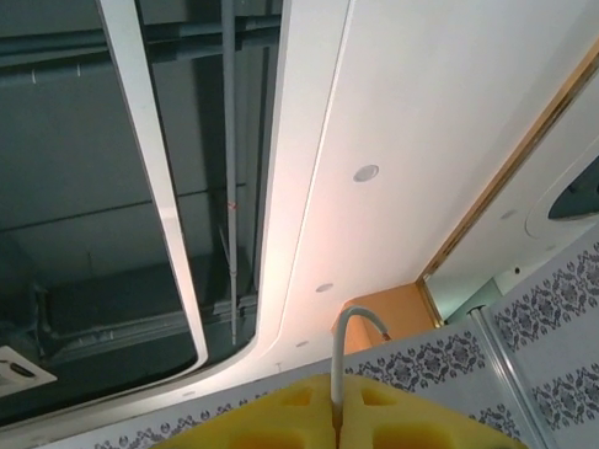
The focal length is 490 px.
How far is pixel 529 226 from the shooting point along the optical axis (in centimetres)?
404.1

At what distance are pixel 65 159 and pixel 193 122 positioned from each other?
76.1cm

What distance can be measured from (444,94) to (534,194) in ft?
5.79

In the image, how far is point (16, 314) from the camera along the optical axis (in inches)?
135.79

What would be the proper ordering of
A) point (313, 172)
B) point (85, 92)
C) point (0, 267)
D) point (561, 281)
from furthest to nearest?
point (0, 267)
point (85, 92)
point (313, 172)
point (561, 281)

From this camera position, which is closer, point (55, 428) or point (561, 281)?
point (561, 281)

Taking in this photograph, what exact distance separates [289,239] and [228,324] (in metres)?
1.57

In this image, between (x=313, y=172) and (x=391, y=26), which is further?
(x=313, y=172)

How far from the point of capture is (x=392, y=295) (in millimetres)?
4118

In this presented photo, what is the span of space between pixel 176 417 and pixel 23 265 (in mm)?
3292

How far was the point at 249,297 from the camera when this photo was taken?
150.45 inches

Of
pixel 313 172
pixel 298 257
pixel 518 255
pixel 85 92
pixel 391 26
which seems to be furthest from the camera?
pixel 518 255

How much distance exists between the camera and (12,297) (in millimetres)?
3533

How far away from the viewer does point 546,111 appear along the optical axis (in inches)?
99.74

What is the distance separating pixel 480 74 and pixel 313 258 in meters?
1.59

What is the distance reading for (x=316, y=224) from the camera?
280.1 centimetres

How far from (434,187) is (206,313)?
202.9cm

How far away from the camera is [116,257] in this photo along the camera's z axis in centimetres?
377.9

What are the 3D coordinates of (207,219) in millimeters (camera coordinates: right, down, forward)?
(-725, -40, 3894)

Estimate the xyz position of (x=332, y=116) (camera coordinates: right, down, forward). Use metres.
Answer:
(0.141, -0.452, 2.012)

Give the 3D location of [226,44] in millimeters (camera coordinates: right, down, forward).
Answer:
(-253, -630, 1702)

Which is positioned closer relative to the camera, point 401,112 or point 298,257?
point 401,112

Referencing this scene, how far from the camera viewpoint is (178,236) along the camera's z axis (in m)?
2.42
